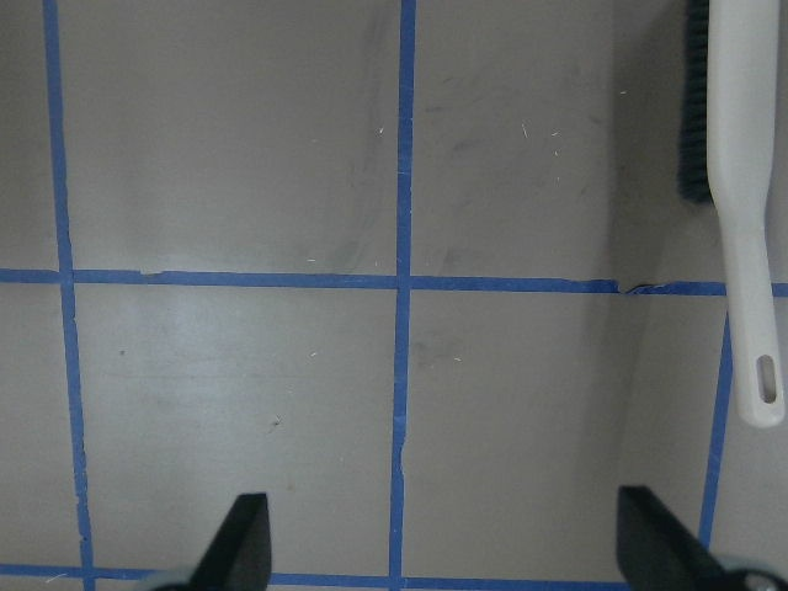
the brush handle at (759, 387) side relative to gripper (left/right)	right
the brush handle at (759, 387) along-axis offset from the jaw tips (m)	0.17
